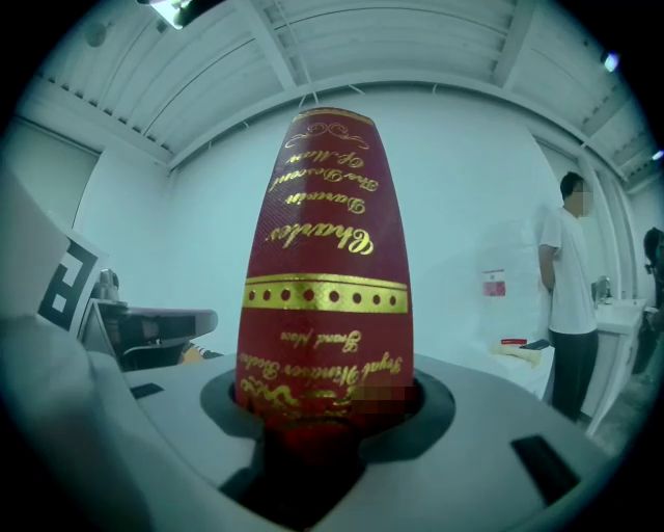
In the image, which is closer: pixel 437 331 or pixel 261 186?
pixel 437 331

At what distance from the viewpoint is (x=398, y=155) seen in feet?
2.531

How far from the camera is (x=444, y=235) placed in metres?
0.658

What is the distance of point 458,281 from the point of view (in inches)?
24.11

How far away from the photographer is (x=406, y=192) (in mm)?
733

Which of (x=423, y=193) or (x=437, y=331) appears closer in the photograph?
(x=437, y=331)

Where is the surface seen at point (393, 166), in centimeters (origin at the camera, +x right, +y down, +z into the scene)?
(35.5, -57.0, 76.9)

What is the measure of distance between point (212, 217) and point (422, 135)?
65.13 inches

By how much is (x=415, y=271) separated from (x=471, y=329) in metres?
0.397

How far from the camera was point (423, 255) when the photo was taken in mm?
672

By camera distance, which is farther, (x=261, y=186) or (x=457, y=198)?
(x=261, y=186)

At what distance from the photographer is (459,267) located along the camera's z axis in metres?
0.619

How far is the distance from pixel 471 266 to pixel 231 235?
1427 millimetres

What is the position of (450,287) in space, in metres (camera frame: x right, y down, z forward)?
(0.550, 0.092, 0.618)

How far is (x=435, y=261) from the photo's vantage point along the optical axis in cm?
65.4

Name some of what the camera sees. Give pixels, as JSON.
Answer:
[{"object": "white shirt", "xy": [569, 293]}]

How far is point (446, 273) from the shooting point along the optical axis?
24.89 inches

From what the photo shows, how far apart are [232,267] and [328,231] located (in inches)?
42.64
